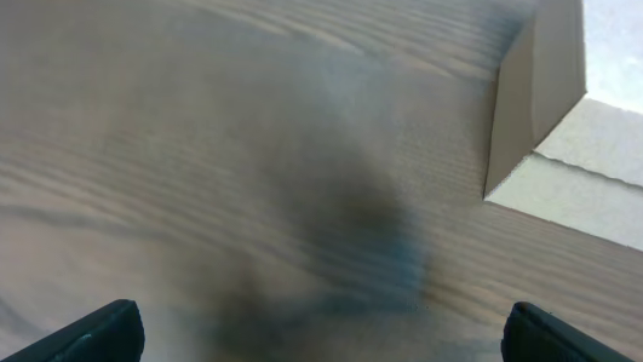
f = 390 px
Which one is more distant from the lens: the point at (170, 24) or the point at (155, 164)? the point at (170, 24)
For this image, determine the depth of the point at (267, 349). Its depth is about 19.7cm.
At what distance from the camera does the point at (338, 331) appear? The point at (338, 331) sits about 20.5cm away.
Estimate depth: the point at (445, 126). The depth is 27.9cm.
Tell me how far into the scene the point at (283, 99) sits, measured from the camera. The depth is 27.6cm.
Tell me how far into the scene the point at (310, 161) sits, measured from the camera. Close to 25.4cm.
